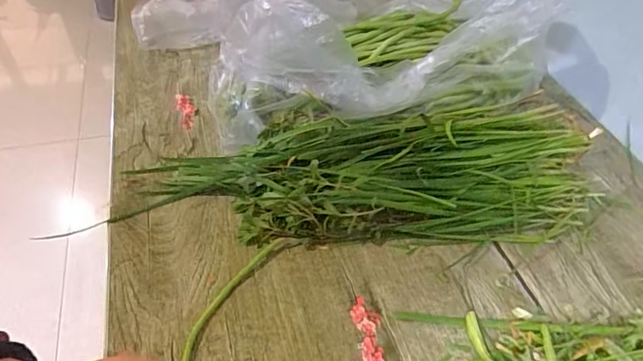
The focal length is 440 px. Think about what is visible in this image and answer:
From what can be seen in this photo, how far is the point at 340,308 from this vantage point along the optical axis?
0.372 meters

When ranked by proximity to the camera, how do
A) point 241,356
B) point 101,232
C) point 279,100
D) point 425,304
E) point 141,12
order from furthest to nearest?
point 101,232, point 141,12, point 279,100, point 425,304, point 241,356

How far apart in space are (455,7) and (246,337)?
1.527 feet

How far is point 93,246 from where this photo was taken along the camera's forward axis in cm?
187.9

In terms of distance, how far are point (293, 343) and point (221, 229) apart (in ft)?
0.418

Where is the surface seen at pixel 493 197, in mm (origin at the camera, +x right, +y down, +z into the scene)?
(169, 17, 434)

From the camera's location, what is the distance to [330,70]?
454 millimetres

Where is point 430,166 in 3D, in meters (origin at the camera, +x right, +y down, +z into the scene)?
(0.109, -0.014, 0.443)

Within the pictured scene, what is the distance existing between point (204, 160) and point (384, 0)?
352 mm

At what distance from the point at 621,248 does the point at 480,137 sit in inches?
6.82

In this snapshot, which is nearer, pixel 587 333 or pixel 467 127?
pixel 587 333

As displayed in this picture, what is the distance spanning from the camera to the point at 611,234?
44.8 cm

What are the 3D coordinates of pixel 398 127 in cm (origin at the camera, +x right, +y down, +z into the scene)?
(8.0, -5.6, 46.1)

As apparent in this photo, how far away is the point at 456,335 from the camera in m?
0.362

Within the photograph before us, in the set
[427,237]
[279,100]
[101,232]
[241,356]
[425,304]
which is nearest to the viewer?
[241,356]

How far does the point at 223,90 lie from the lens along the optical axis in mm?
470

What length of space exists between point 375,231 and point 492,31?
0.806 feet

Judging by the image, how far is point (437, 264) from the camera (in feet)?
1.345

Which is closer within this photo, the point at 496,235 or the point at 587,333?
the point at 587,333

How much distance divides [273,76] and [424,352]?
0.971 ft

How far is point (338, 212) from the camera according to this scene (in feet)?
1.329

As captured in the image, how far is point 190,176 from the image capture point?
0.445 m

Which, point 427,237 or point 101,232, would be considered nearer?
point 427,237
